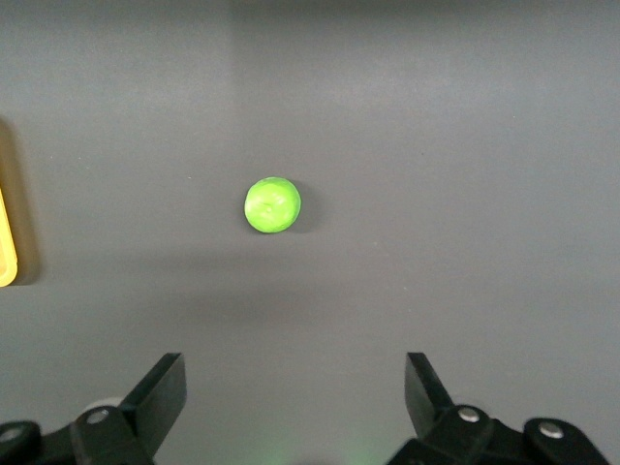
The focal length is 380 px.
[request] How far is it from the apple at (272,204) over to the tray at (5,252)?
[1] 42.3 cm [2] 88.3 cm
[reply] [1] 42.3 cm
